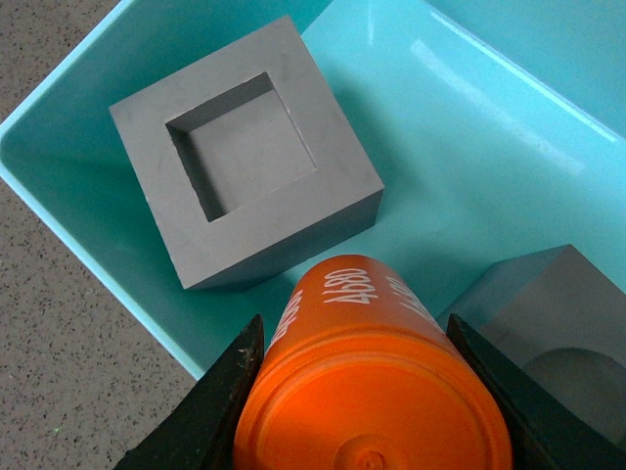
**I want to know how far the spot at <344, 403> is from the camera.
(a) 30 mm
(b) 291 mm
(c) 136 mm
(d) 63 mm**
d

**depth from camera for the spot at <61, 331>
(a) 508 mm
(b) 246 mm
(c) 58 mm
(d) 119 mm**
b

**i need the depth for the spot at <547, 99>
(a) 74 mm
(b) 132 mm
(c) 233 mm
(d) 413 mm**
c

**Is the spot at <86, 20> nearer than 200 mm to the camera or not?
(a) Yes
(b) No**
b

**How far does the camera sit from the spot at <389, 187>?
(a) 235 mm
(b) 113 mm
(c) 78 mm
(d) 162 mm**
a

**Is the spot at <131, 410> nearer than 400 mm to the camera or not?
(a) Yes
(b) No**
a

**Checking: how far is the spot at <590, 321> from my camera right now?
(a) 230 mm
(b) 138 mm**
b

